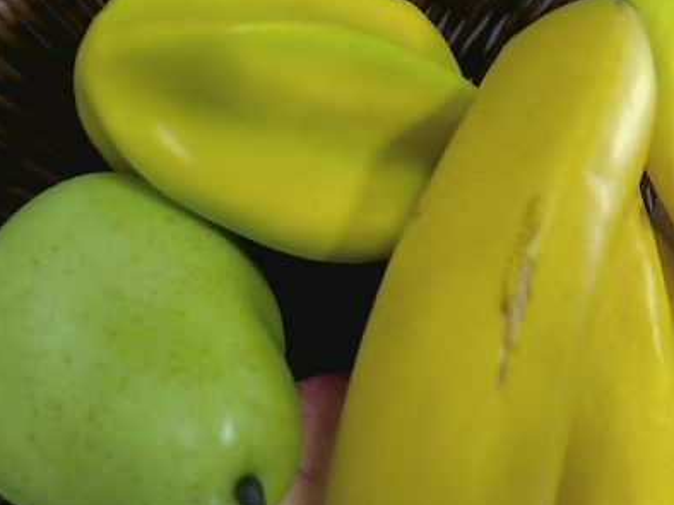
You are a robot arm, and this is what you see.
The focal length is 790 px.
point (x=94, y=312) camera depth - 150mm
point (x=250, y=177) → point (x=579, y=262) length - 68mm
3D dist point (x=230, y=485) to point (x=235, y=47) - 85mm
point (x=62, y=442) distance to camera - 147mm
